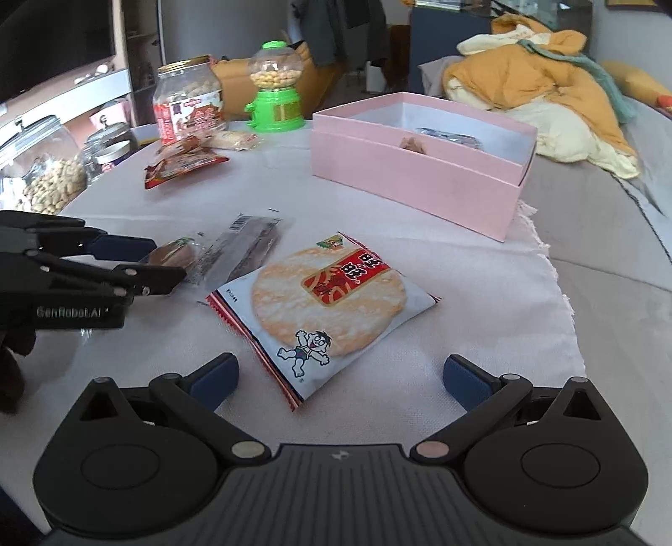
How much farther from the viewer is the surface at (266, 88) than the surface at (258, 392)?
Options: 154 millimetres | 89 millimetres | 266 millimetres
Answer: 266 millimetres
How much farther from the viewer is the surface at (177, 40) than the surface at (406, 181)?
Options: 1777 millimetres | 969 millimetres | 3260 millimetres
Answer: 1777 millimetres
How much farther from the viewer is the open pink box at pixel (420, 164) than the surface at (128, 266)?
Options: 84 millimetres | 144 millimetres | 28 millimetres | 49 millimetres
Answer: 84 millimetres
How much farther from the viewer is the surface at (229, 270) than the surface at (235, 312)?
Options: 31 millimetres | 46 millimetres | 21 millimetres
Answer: 46 millimetres
